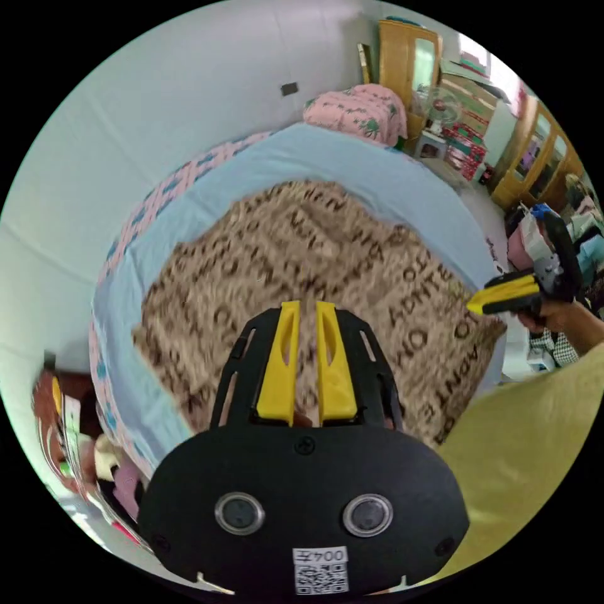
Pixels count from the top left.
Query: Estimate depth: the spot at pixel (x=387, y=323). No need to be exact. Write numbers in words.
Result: Thirty-seven centimetres
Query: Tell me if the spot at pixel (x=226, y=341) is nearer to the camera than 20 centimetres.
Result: Nope
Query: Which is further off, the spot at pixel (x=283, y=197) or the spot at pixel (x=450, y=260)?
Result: The spot at pixel (x=283, y=197)
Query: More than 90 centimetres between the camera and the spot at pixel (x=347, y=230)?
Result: Nope
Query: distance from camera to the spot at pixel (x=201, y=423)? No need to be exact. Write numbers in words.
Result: Thirty-three centimetres
